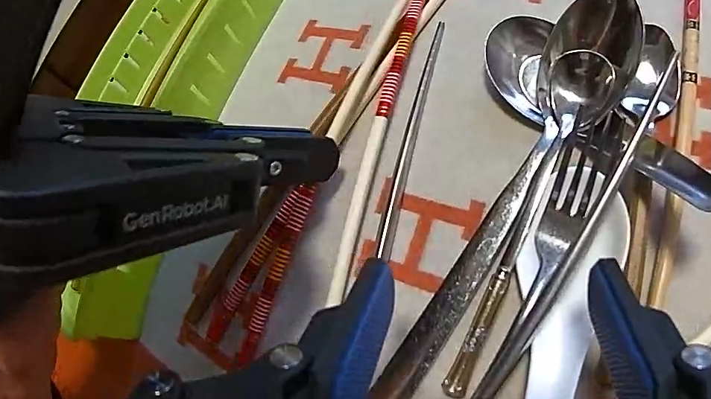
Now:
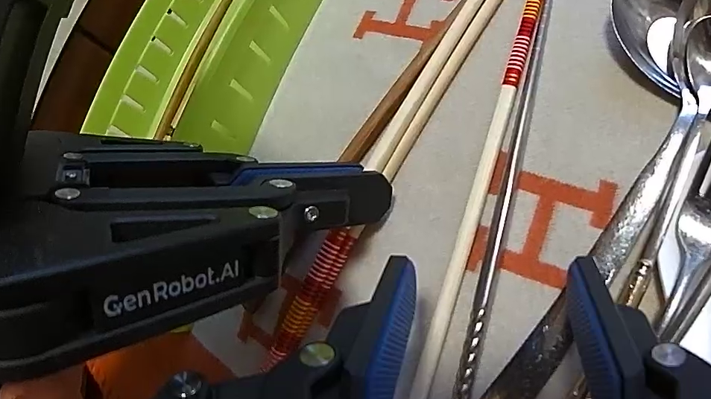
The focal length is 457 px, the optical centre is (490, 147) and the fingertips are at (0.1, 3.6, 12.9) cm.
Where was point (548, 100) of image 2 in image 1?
[431, 132]
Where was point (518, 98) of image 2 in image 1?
[405, 131]
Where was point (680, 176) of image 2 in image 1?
[537, 193]
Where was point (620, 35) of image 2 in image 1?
[491, 73]
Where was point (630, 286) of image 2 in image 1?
[490, 289]
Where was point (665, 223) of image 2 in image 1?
[523, 234]
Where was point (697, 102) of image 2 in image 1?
[559, 128]
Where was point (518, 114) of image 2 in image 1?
[403, 144]
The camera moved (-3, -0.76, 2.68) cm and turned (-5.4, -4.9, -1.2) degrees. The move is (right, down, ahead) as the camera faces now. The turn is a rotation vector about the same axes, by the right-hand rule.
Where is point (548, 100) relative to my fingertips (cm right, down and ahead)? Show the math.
Same point in image 1: (431, 132)
Lens distortion: small
Corrected for the turn = (431, 132) rotated by (5.4, 4.9, 1.2) degrees = (471, 88)
Disparity in x = 471 - 548 = -77 px
Pixels from centre = 471 - 490 = -19 px
Depth = (focal length * move right - pixels from centre * move ahead) / disparity = (457 * (-3) - (-19) * 2.68) / (-77) = (-1371 - (-50.92)) / (-77) = -1320.08 / (-77) = 17.1 cm
Right of the camera = (x - centre x) * depth / focal length = (548 - 490) * 17.1 / 457 = 2.2 cm
Down from the camera = (y - centre y) * depth / focal length = (100 - 147) * 17.1 / 457 = -1.8 cm
Offset = (right, down, depth) - fingertips = (2.2, -1.8, 17.1) - (0.1, 3.6, 12.9) = (2.1, -5.4, 4.2) cm
Between the fingers? no
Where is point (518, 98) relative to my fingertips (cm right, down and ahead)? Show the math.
Same point in image 1: (405, 131)
Lens distortion: small
Corrected for the turn = (405, 131) rotated by (5.4, 4.9, 1.2) degrees = (445, 87)
Disparity in x = 445 - 518 = -73 px
Pixels from centre = 445 - 490 = -45 px
Depth = (focal length * move right - pixels from centre * move ahead) / disparity = (457 * (-3) - (-45) * 2.68) / (-73) = (-1371 - (-120.6)) / (-73) = -1250.4 / (-73) = 17.1 cm
Right of the camera = (x - centre x) * depth / focal length = (518 - 490) * 17.1 / 457 = 1.0 cm
Down from the camera = (y - centre y) * depth / focal length = (98 - 147) * 17.1 / 457 = -1.8 cm
Offset = (right, down, depth) - fingertips = (1.0, -1.8, 17.1) - (0.1, 3.6, 12.9) = (0.9, -5.4, 4.2) cm
Between the fingers? no
